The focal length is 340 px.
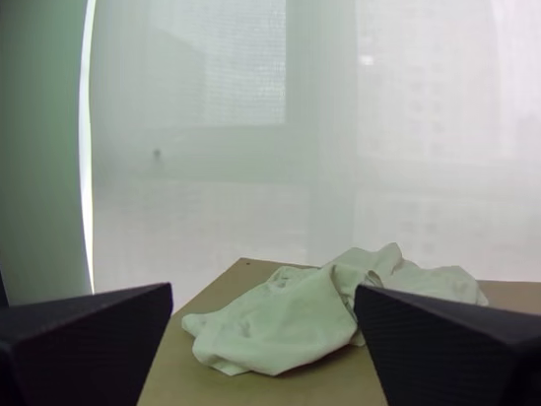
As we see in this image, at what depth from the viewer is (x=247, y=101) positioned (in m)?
0.581

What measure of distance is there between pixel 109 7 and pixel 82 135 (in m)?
0.314

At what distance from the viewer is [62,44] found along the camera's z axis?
0.691 meters

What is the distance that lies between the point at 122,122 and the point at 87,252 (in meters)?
0.335

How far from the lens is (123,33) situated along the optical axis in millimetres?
632

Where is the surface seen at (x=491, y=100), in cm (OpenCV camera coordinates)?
(37.3, -17.4, 46.9)

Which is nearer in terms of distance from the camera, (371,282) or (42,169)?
(371,282)

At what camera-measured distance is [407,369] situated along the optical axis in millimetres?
72

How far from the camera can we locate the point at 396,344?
79 mm

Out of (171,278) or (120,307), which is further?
(171,278)

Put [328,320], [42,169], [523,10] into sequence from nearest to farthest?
[328,320]
[523,10]
[42,169]

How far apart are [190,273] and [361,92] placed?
1.533 ft

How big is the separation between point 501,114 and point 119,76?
747mm

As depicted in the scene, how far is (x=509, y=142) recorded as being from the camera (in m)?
0.470

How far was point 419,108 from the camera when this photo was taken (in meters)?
0.507

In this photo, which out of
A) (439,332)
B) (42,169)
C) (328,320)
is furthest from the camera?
(42,169)

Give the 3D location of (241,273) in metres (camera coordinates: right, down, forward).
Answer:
(-0.046, 0.114, 0.543)

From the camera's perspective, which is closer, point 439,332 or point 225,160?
point 439,332

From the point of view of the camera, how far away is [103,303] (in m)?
0.068

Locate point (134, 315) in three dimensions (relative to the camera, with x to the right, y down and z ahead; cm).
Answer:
(-3.4, 2.9, 7.8)

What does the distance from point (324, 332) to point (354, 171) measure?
1.019 feet

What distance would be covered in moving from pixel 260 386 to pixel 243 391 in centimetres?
1.7

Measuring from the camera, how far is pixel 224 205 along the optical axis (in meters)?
0.619
